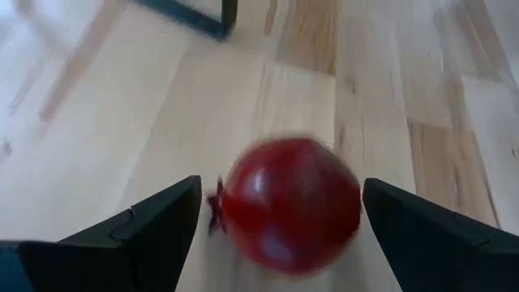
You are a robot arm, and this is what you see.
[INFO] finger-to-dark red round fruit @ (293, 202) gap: 35 mm
